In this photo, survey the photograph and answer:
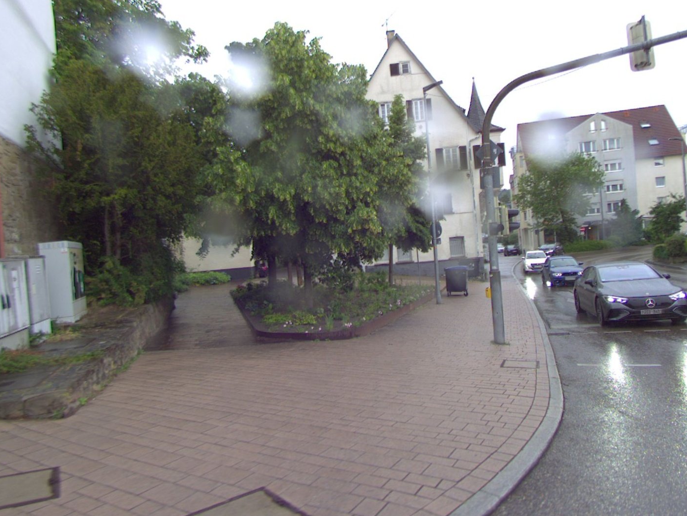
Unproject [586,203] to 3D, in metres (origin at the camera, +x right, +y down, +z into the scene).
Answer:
(28.92, -6.30, 57.66)

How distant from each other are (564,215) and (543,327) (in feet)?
172

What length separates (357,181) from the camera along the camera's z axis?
467 inches

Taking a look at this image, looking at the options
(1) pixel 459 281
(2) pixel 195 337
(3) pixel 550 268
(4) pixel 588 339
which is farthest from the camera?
(3) pixel 550 268

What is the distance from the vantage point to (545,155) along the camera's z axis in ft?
195

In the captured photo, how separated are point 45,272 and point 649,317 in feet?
43.2

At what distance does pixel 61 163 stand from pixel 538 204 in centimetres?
5749

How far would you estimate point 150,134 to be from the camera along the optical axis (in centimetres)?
1250

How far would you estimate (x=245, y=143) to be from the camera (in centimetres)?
1416

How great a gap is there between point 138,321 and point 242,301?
6.16m

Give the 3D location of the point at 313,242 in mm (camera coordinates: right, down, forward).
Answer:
(-750, -364, 12046)

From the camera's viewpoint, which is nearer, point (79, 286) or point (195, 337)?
point (79, 286)

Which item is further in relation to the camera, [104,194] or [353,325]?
[104,194]

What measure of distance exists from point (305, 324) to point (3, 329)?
598cm

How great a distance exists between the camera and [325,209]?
39.0ft

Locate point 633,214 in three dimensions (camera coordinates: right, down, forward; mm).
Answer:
(36164, -5189, 60456)

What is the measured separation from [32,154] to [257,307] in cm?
699

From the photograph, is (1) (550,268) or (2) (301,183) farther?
(1) (550,268)

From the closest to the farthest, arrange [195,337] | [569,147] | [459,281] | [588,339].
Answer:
[588,339], [195,337], [459,281], [569,147]

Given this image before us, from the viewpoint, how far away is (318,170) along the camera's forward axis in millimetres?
11349

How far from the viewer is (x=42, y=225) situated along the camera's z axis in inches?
467

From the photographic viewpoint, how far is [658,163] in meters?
65.0

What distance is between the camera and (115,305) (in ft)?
37.8
